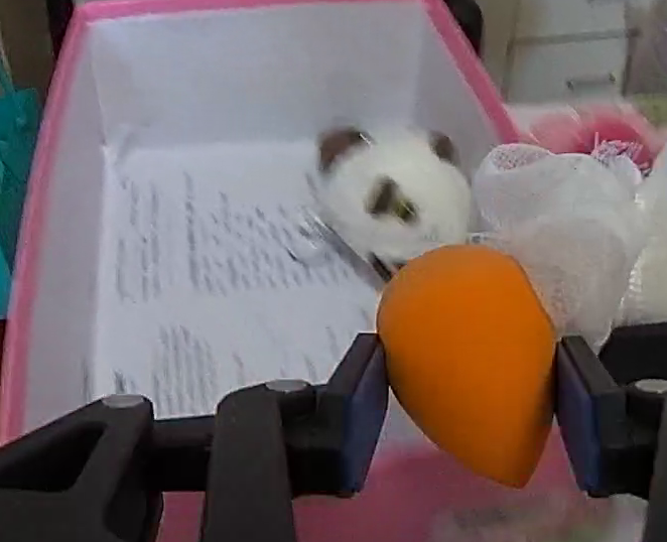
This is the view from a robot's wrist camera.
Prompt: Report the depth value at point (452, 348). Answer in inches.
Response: 5.6 inches

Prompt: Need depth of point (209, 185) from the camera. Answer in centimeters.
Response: 44.0 centimeters

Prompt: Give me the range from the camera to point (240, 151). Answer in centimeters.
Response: 46.2 centimeters

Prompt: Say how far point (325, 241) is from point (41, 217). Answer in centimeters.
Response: 17.1 centimeters

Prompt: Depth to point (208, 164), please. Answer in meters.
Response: 0.452 meters

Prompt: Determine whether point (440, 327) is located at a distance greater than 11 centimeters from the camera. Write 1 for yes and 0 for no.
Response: 1

